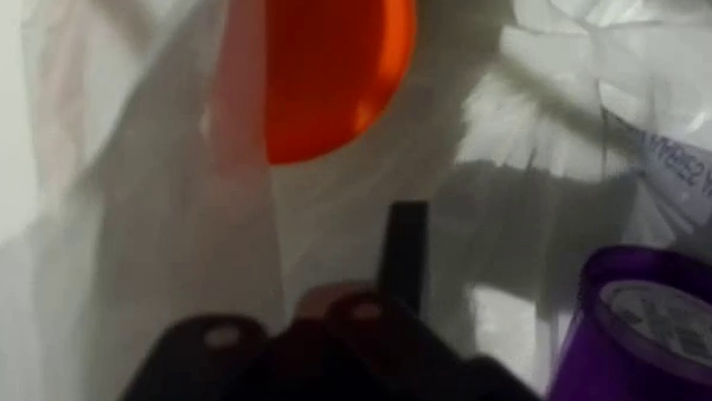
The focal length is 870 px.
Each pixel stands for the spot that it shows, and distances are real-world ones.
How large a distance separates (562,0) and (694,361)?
0.077 m

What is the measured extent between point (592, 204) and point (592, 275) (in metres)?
0.016

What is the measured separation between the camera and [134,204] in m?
0.116

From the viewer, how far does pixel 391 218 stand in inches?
5.89

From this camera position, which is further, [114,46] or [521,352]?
[521,352]

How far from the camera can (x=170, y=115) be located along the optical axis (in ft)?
0.380

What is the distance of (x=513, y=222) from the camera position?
19.8cm

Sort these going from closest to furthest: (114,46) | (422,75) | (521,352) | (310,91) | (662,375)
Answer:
(114,46) → (310,91) → (662,375) → (422,75) → (521,352)

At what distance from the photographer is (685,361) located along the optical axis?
0.553 ft

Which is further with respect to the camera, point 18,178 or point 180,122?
point 18,178

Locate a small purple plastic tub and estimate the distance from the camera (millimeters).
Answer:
[616,393], 174 millimeters

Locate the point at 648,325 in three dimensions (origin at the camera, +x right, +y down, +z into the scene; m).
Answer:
(0.060, 0.026, 0.176)

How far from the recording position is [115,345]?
0.118 metres

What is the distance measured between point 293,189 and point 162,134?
0.089m

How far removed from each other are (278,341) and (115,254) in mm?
25

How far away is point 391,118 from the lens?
0.193 m

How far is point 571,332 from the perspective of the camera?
0.190 m

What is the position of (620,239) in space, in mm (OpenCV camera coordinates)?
(60, 9, 194)
